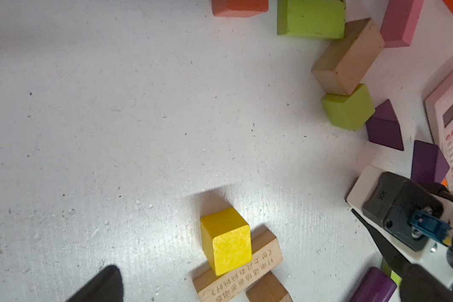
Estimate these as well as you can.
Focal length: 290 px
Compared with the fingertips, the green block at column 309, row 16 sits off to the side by 38 mm to the right.
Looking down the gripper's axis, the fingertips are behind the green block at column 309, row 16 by 172 mm.
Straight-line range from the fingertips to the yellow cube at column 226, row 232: 113 mm.
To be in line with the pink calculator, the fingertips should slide 222 mm to the right.
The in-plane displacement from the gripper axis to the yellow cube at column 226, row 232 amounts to 24 mm to the left and 70 mm down.
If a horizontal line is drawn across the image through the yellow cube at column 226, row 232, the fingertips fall below it.
